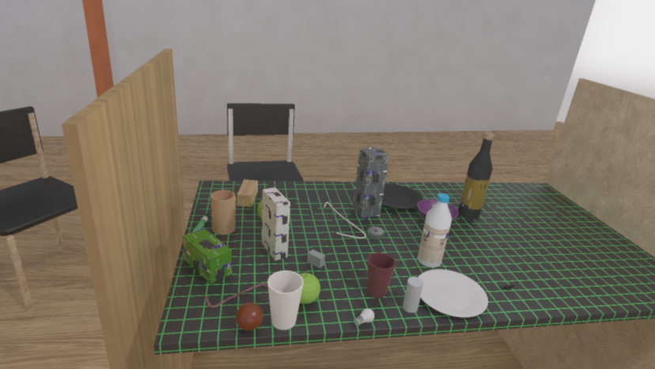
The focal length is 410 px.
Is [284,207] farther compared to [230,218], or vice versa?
[230,218]

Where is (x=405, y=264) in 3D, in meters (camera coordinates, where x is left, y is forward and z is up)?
(-0.219, 1.138, -0.224)

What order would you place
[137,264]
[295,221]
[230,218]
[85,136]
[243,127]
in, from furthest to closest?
[243,127], [295,221], [230,218], [137,264], [85,136]

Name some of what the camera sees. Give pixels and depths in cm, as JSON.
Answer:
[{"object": "mug", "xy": [223, 212], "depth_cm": 116.7}, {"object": "box", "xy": [275, 223], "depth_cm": 106.0}, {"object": "cup", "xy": [379, 275], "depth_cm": 96.4}]

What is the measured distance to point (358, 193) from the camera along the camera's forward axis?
1.350 m

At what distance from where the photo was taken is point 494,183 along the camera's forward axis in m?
1.710

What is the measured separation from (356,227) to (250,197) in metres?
0.359

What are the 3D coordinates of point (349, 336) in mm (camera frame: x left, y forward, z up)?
(-48, 904, -335)

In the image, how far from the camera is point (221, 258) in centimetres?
99.7

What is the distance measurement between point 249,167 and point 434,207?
172.5cm

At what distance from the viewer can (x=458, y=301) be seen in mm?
1008

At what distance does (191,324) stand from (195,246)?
198 mm

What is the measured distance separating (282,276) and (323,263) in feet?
0.733

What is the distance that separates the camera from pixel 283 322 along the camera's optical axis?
87.5 centimetres

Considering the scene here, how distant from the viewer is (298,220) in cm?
130.8

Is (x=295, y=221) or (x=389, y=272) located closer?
(x=389, y=272)

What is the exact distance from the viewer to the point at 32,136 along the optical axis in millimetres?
2145

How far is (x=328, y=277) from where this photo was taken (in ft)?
3.480
